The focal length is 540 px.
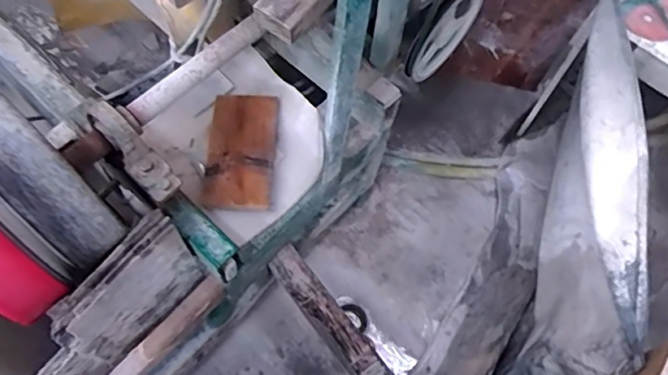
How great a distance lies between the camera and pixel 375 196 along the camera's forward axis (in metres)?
1.405

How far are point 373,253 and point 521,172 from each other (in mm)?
441

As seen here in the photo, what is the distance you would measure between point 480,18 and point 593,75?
1.811ft

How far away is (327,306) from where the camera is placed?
1000 mm

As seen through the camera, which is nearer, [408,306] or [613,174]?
[613,174]

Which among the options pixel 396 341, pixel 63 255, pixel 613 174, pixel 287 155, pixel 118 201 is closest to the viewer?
pixel 63 255

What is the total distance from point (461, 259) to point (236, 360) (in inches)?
23.38

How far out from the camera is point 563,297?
3.154ft

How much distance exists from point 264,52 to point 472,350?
0.773 metres

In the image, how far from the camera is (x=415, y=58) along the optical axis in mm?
943

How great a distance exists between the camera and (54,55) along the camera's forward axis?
1.439m

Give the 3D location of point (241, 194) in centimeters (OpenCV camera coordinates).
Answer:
(-16.0, 1.2, 93.9)

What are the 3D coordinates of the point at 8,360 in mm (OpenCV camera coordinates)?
(-495, 264, 828)

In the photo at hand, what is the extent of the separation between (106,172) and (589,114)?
83.4 cm

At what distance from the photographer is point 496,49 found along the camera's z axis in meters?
1.421

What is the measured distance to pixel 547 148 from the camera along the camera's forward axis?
1389mm

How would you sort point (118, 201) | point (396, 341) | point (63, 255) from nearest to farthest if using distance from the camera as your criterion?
point (63, 255), point (118, 201), point (396, 341)

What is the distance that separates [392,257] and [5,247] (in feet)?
2.906

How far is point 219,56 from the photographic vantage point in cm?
84.2

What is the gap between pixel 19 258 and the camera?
0.656m

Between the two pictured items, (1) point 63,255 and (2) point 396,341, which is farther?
(2) point 396,341

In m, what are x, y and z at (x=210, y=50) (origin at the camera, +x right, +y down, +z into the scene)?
(-0.190, -0.210, 0.829)
